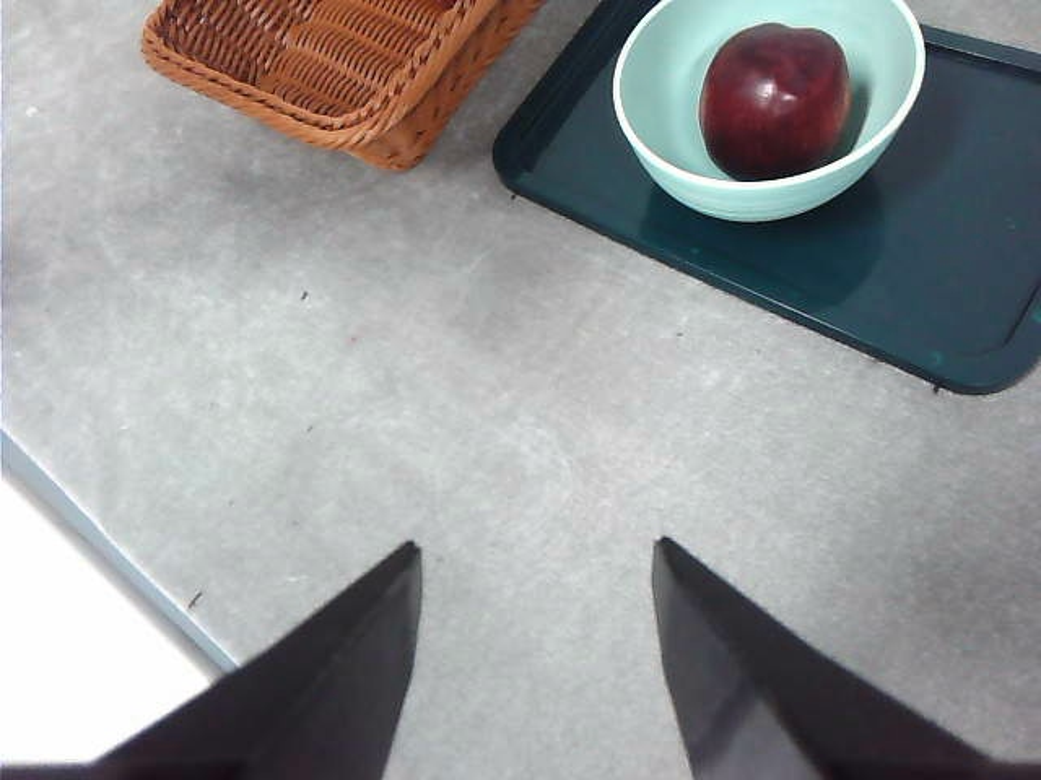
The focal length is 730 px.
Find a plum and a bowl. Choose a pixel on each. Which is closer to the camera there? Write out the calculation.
Plum: at (775, 98), depth ≈ 29.4 cm
Bowl: at (651, 116), depth ≈ 33.5 cm
Depths: 29.4 < 33.5
Closer to the camera: plum
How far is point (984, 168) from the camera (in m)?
0.316
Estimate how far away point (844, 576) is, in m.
0.272
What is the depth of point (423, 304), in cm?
36.6
